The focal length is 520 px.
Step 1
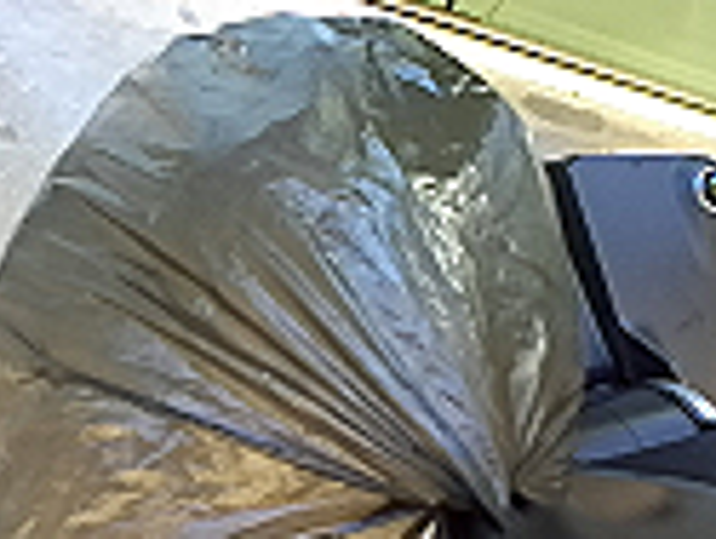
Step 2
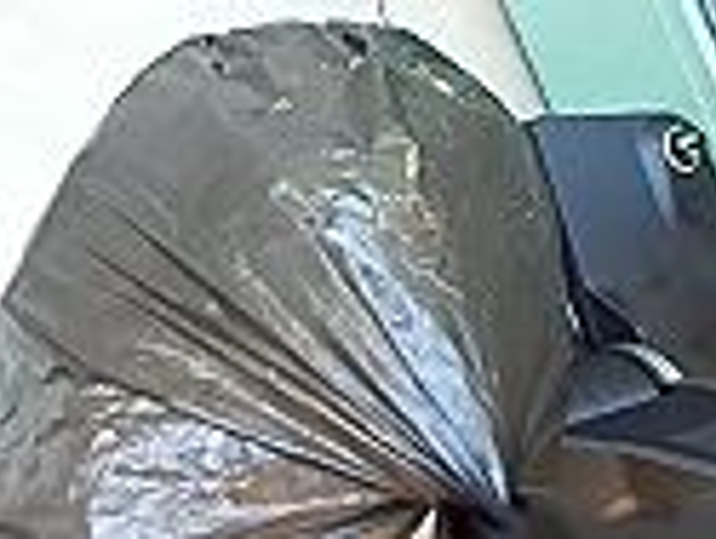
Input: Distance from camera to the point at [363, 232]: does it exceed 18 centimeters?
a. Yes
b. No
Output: b. No
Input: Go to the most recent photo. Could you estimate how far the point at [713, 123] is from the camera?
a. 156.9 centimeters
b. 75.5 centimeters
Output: b. 75.5 centimeters
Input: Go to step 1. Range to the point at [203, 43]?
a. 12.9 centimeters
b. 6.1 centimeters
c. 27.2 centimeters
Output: c. 27.2 centimeters
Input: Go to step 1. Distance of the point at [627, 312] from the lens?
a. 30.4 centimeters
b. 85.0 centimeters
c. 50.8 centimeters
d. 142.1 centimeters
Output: c. 50.8 centimeters
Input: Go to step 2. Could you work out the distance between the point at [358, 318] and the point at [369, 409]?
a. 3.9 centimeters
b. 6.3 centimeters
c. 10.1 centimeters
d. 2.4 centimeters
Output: d. 2.4 centimeters
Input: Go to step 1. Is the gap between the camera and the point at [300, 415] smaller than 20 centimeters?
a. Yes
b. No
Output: a. Yes
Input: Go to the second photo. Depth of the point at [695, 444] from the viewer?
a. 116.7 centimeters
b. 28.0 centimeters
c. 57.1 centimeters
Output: b. 28.0 centimeters
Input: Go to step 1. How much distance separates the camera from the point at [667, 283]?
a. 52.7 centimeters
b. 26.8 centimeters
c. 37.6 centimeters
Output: a. 52.7 centimeters
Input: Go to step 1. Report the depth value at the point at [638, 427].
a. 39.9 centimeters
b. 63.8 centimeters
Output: a. 39.9 centimeters
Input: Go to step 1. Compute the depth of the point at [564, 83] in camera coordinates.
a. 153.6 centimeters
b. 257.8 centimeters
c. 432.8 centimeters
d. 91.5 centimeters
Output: d. 91.5 centimeters
